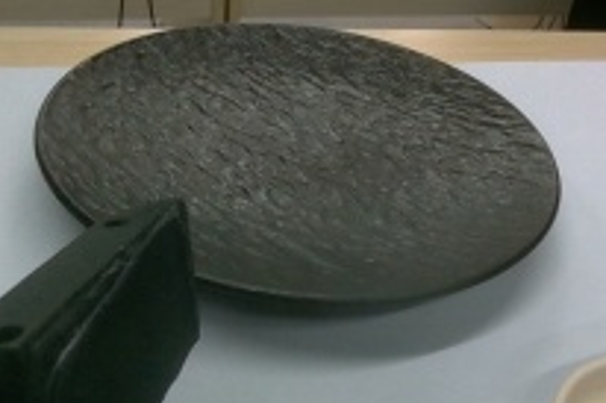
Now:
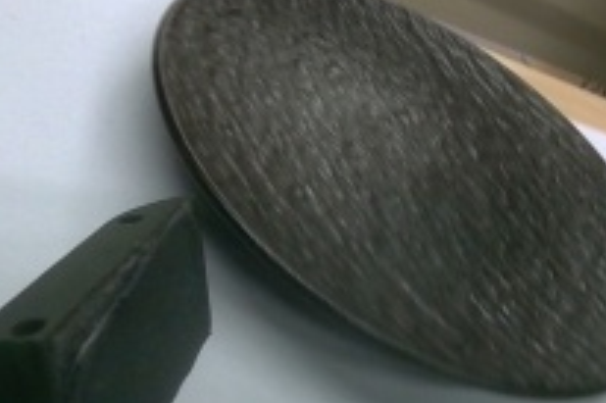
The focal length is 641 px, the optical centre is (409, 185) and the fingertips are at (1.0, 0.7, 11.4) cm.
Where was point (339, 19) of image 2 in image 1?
[210, 56]
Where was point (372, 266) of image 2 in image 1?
[268, 244]
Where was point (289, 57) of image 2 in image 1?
[170, 104]
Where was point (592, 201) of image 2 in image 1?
[480, 125]
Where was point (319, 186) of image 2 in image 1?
[213, 199]
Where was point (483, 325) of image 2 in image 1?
[376, 256]
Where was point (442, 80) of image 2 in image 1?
[320, 73]
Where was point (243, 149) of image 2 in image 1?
[135, 191]
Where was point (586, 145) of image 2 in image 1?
[471, 80]
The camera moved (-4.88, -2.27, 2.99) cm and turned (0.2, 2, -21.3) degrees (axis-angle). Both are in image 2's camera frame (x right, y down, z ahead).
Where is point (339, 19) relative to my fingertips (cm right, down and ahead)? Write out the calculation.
Match in image 1: (210, 56)
Lens distortion: small
Corrected for the turn = (210, 56) rotated by (-0.2, -2, 21.3) degrees = (247, -11)
Shift in x = 247 - 339 = -92 px
Pixels from centre = 247 - 409 = -162 px
Depth = (focal length × move right - pixels from centre × move ahead) / shift = (641 × (-4.88) - (-162) × 2.99) / (-92) = (-3128.08 - (-484.38)) / (-92) = -2643.7 / (-92) = 28.7 cm
Right of the camera = (x - centre x) × depth / focal length = (339 - 409) × 28.7 / 641 = -3.1 cm
Down from the camera = (y - centre y) × depth / focal length = (19 - 185) × 28.7 / 641 = -7.4 cm
Offset = (right, down, depth) - fingertips = (-3.1, -7.4, 28.7) - (1.0, 0.7, 11.4) = (-4.1, -8.1, 17.3) cm
Between the fingers? no
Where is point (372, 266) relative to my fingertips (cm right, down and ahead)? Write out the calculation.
Match in image 1: (268, 244)
Lens distortion: small
Corrected for the turn = (268, 244) rotated by (-0.2, -2, 21.3) degrees = (232, 187)
Shift in x = 232 - 372 = -140 px
Pixels from centre = 232 - 409 = -177 px
Depth = (focal length × move right - pixels from centre × move ahead) / shift = (641 × (-4.88) - (-177) × 2.99) / (-140) = (-3128.08 - (-529.23)) / (-140) = -2598.85 / (-140) = 18.6 cm
Right of the camera = (x - centre x) × depth / focal length = (372 - 409) × 18.6 / 641 = -1.1 cm
Down from the camera = (y - centre y) × depth / focal length = (266 - 185) × 18.6 / 641 = 2.4 cm
Offset = (right, down, depth) - fingertips = (-1.1, 2.4, 18.6) - (1.0, 0.7, 11.4) = (-2.1, 1.7, 7.2) cm
Between the fingers? no
